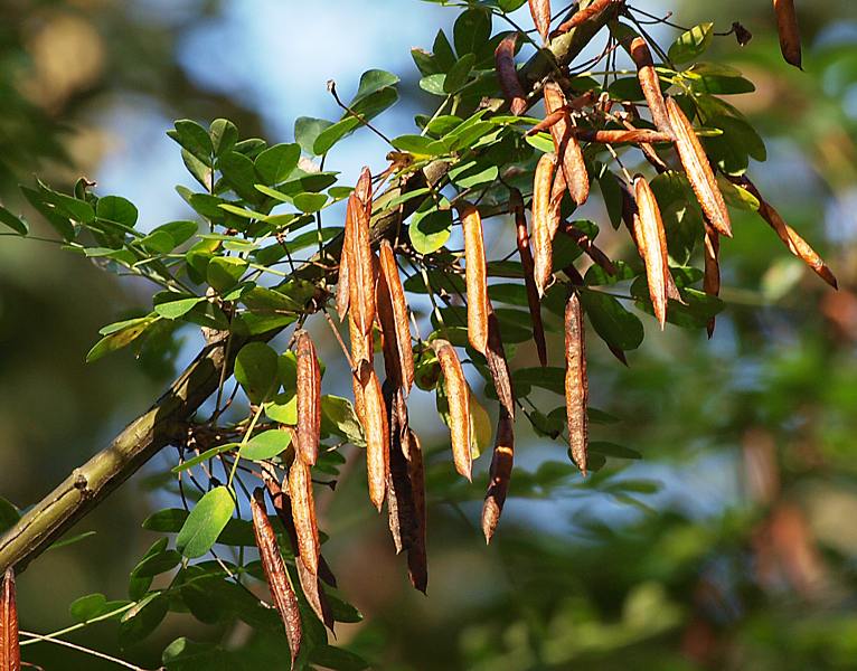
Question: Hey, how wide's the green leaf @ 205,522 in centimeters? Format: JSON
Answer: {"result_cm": 0.9}

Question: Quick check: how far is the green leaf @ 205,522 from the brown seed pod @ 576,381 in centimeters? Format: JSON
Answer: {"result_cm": 10.3}

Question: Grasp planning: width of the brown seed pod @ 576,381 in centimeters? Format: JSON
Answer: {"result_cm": 0.6}

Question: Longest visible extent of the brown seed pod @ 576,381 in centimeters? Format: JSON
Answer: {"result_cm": 4.6}

